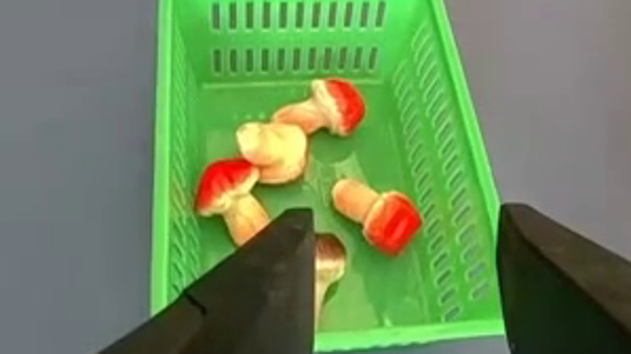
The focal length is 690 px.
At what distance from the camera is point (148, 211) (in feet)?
0.919

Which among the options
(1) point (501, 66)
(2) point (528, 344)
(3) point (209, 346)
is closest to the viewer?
(3) point (209, 346)

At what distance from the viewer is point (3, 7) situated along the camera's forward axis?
1.067 ft

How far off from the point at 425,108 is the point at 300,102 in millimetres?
55

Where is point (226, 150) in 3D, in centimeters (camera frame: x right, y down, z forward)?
(-3.8, -1.2, 29.5)

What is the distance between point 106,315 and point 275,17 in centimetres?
13.6

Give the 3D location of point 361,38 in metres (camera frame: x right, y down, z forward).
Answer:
(0.021, -0.062, 0.300)

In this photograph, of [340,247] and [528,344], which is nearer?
[528,344]

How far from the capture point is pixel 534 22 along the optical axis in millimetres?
353

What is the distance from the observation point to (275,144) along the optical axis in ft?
0.903

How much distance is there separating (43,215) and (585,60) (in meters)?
0.267

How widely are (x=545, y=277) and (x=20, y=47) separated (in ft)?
0.954

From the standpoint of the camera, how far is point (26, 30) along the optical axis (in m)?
0.319

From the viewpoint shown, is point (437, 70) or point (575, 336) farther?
point (437, 70)

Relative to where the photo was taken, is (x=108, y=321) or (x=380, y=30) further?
(x=380, y=30)

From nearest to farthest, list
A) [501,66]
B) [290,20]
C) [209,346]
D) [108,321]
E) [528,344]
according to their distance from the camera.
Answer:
[209,346]
[528,344]
[108,321]
[290,20]
[501,66]

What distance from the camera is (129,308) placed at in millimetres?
261

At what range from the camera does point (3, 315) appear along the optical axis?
0.837 ft

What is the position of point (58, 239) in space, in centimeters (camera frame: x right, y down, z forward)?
(-10.0, 2.4, 27.1)

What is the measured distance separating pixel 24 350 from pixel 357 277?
12.4 centimetres

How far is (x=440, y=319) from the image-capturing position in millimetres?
261

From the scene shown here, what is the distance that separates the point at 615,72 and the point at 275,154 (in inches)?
7.37

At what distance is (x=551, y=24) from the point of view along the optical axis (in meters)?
0.354
